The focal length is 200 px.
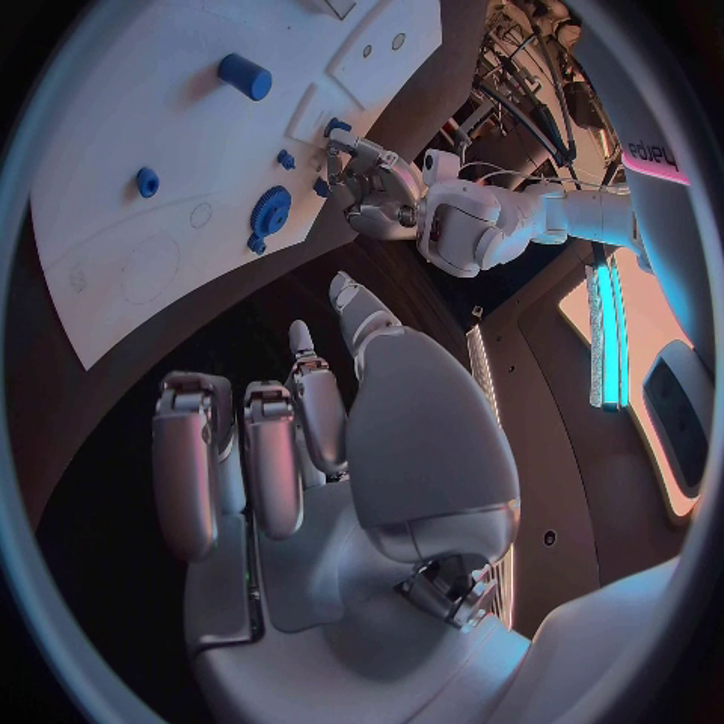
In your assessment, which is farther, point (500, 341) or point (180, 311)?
point (500, 341)

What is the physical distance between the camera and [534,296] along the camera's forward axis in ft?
6.147

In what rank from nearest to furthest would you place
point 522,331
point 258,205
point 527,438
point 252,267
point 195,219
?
point 195,219 < point 258,205 < point 252,267 < point 527,438 < point 522,331

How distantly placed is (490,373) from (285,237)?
2.238 m

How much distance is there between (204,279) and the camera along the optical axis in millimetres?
203

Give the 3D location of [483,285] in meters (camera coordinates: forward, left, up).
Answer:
(2.340, -1.701, 0.814)

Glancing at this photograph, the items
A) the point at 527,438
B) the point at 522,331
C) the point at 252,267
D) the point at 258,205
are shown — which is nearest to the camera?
the point at 258,205

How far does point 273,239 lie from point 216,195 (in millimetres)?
151

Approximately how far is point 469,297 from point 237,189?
289.2 cm

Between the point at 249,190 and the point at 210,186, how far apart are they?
0.180 ft

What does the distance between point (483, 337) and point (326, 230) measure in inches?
100.07

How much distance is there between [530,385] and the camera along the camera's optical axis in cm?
139.9

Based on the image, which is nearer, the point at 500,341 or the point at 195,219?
the point at 195,219

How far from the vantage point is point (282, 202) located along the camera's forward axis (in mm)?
216

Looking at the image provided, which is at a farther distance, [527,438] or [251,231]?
[527,438]

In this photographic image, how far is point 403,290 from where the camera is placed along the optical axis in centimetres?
174.6

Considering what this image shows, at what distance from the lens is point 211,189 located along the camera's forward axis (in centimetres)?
12.8

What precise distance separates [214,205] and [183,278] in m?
0.075

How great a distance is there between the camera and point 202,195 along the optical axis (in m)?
0.124

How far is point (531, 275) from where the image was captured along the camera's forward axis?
2029mm

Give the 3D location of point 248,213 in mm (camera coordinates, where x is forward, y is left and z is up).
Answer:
(196, 128, 140)

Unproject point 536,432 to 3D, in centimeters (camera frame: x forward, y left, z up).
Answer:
(114.2, -135.8, -42.7)

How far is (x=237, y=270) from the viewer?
10.59 inches
